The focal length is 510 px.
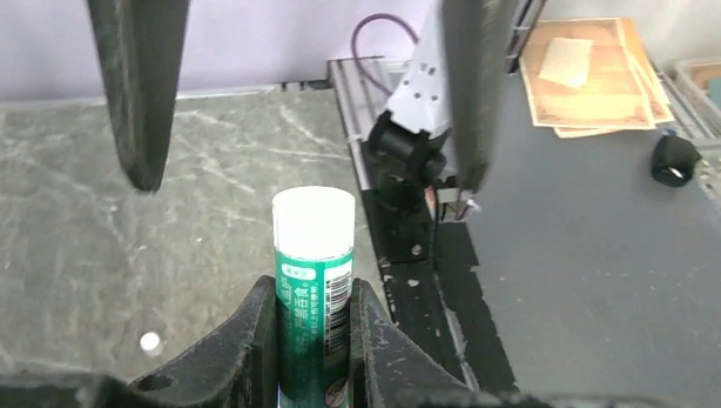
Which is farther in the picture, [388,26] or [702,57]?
[702,57]

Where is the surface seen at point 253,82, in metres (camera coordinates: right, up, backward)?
(-0.181, 0.202, -0.853)

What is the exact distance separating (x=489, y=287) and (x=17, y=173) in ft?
2.064

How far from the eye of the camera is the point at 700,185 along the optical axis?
764 mm

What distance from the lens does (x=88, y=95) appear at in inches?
31.27

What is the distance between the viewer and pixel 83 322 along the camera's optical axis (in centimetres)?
54.1

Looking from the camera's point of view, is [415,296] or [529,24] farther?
[529,24]

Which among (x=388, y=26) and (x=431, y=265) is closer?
(x=431, y=265)

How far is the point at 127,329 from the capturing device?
0.541m

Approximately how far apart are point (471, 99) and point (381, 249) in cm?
52.0

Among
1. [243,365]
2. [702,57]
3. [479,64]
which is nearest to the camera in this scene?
[243,365]

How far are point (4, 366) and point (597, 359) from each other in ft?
2.122

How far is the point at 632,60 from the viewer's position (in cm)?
88.9

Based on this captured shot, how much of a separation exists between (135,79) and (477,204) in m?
0.621

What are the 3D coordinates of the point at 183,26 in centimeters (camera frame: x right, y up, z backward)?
(-5.2, 5.1, -14.8)

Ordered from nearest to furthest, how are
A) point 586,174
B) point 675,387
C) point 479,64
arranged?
point 479,64
point 675,387
point 586,174

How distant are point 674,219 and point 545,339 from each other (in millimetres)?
294

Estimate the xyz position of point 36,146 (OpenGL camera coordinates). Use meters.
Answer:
(-0.447, 0.080, -0.684)

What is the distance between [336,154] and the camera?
2.395 feet

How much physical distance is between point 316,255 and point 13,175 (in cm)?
69.9

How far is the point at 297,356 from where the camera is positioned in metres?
0.087

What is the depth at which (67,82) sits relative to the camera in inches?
30.32

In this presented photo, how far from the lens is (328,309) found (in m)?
0.117
